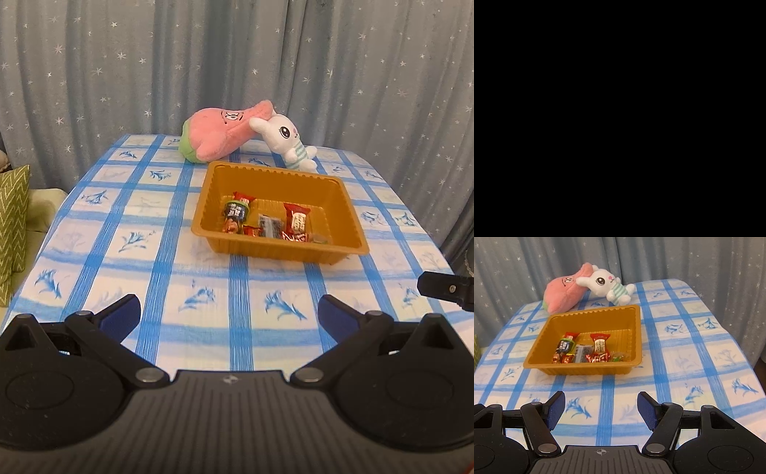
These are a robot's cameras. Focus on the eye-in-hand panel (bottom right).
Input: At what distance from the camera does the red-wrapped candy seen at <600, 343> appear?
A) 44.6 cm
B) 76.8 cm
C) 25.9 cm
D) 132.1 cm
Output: A
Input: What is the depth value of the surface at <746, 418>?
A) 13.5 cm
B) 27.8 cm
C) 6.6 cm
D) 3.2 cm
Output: B
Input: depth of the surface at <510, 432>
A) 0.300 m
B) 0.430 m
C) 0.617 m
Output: A
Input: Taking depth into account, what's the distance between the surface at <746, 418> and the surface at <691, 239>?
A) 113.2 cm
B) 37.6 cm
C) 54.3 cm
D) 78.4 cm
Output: D
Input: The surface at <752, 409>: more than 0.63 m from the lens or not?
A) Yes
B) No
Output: B
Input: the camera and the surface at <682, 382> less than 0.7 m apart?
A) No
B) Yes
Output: B
